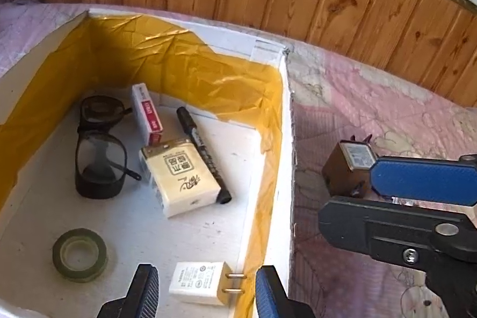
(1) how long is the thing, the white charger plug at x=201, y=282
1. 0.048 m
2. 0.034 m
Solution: 1
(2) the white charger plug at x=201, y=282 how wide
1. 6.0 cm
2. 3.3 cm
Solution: 2
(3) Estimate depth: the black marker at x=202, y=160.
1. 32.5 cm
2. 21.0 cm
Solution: 1
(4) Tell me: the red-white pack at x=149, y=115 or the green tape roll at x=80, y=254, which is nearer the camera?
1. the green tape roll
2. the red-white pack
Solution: 1
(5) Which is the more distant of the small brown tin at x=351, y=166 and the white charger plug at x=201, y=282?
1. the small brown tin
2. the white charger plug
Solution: 1
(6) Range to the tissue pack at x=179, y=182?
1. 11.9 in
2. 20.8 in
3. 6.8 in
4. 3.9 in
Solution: 1
